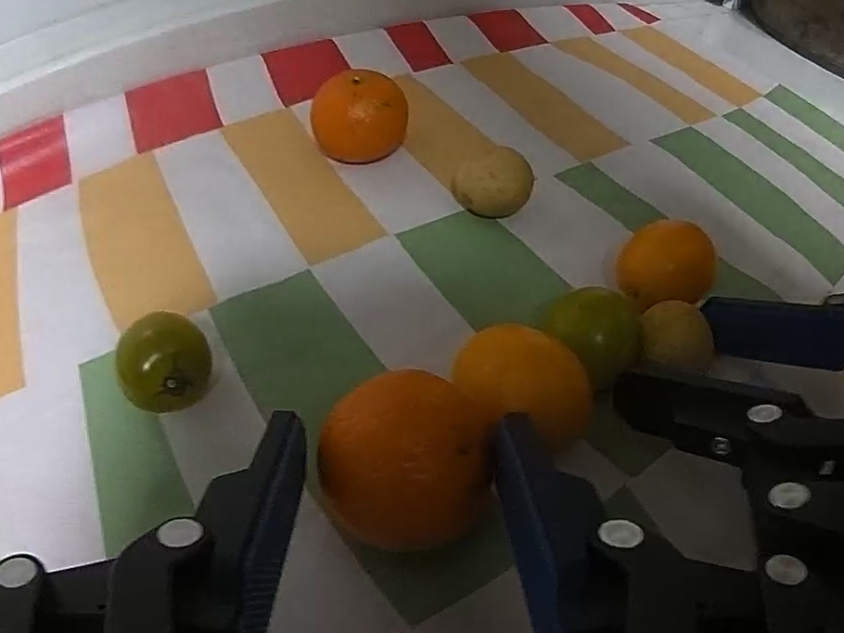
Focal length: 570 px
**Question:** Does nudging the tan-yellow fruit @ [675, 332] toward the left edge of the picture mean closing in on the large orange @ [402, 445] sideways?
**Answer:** yes

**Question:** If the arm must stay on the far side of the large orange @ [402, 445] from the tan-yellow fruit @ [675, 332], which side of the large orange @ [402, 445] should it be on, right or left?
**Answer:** left

